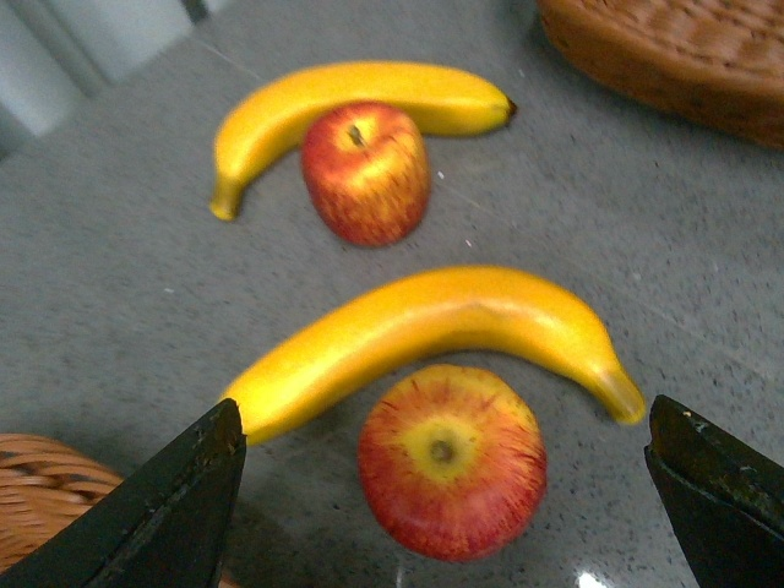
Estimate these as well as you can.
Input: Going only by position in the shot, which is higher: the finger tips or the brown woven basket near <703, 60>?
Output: In the shot, the brown woven basket near <703, 60> appears higher than the finger tips.
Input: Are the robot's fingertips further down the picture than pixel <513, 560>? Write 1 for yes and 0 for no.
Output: 0.
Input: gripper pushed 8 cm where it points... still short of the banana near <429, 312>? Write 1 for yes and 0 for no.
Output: 1
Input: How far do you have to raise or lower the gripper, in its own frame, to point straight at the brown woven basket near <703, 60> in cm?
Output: Moving 5.2 cm up aligns it.
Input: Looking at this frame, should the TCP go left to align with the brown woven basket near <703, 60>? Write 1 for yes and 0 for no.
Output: 0
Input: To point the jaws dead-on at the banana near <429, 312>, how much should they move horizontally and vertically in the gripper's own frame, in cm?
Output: Move 0.8 cm right and 4.5 cm down.
